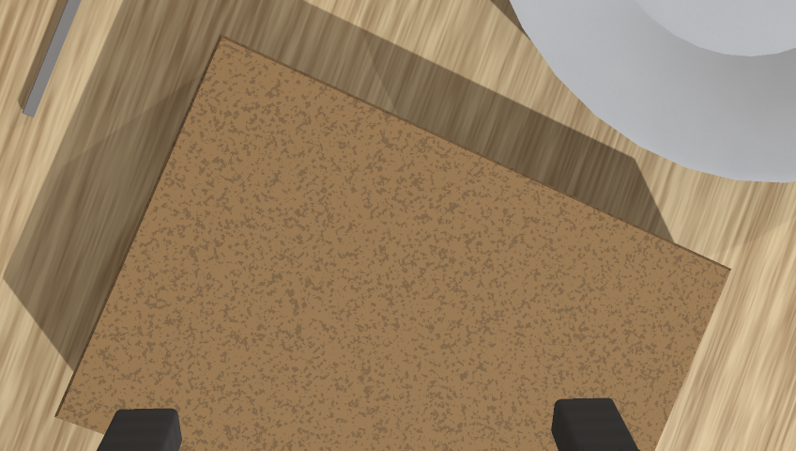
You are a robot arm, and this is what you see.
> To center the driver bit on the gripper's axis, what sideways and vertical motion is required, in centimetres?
8.2 cm left and 4.1 cm up
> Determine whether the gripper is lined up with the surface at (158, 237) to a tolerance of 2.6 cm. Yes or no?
No
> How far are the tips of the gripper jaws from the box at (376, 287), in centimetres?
Approximately 6.2 cm
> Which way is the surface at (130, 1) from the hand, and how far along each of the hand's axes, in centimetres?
6.2 cm left, 5.4 cm up and 10.6 cm forward
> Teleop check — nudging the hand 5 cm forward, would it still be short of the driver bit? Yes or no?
Yes
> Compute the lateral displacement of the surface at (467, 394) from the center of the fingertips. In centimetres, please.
2.5 cm right
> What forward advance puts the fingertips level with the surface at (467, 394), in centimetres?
Approximately 5.3 cm
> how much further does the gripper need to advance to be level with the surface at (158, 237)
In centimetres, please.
Approximately 6.2 cm
